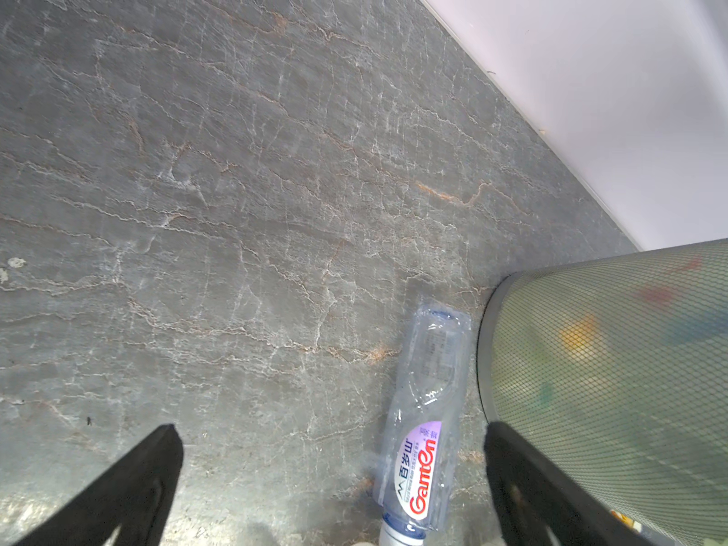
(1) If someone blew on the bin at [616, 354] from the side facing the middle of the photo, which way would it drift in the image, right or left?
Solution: Right.
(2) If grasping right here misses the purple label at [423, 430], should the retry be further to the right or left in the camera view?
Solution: Right.
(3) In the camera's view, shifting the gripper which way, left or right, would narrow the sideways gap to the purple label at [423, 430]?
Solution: Right.
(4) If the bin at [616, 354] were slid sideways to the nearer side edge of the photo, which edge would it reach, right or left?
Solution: Right.
